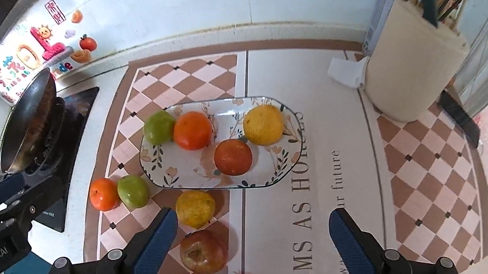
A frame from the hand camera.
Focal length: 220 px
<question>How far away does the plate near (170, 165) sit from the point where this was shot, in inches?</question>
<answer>About 13.9 inches.</answer>
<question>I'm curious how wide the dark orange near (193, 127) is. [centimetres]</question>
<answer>About 6.2 centimetres.</answer>
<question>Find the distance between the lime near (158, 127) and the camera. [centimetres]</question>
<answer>About 32.7 centimetres.</answer>
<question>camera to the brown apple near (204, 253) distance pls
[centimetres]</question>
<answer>About 25.1 centimetres.</answer>
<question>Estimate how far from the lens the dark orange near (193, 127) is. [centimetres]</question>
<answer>About 32.2 centimetres.</answer>
